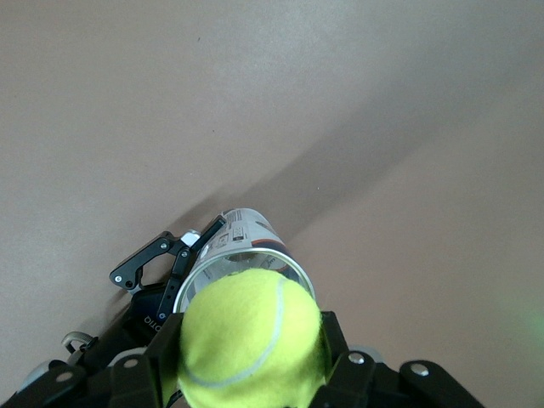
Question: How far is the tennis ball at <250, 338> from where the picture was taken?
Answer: Approximately 0.119 metres.

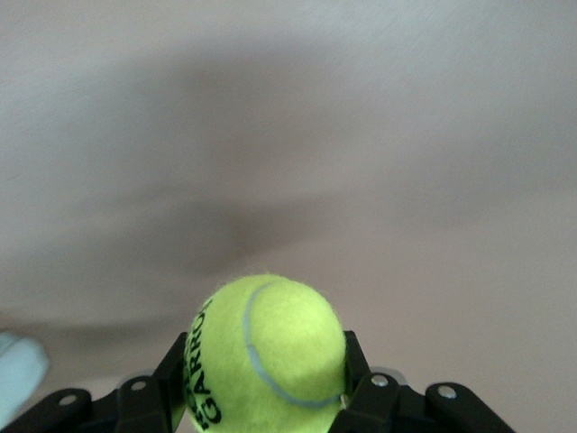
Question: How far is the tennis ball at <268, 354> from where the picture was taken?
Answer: Approximately 0.112 metres.

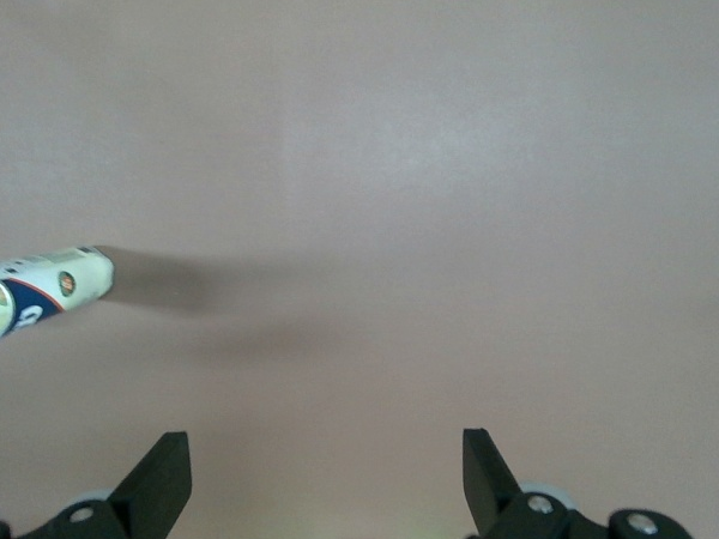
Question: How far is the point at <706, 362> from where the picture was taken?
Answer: Approximately 0.666 metres.

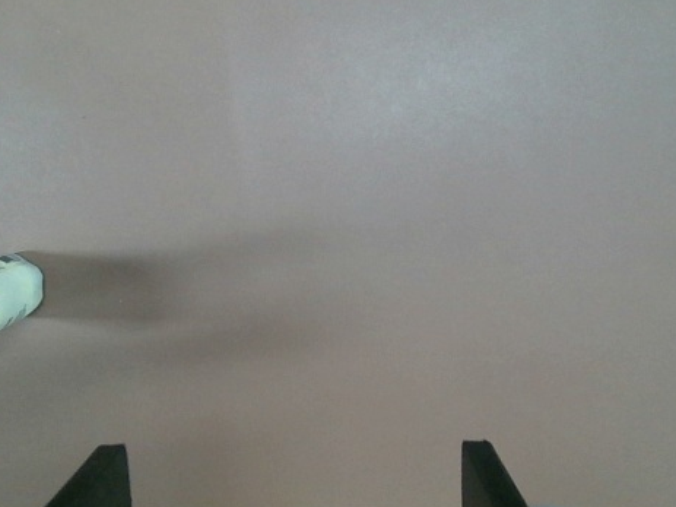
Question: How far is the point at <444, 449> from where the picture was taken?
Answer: Approximately 0.665 metres.

